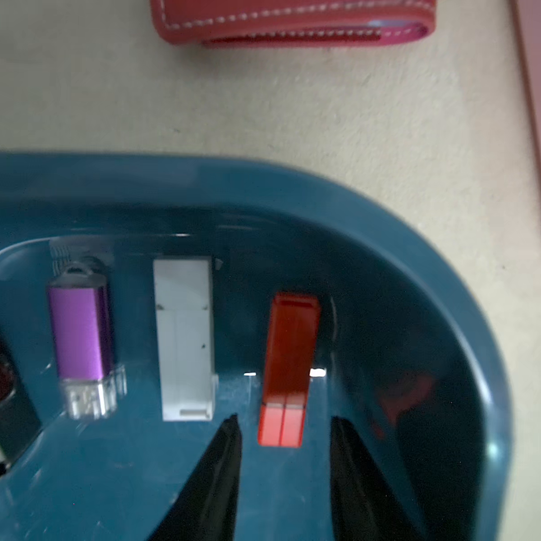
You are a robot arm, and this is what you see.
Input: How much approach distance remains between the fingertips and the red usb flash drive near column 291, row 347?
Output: 0.016 m
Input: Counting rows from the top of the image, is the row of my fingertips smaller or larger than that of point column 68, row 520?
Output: Smaller
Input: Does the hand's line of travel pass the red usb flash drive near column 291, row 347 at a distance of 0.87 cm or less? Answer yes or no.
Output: No
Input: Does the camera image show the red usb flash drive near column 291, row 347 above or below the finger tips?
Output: Above
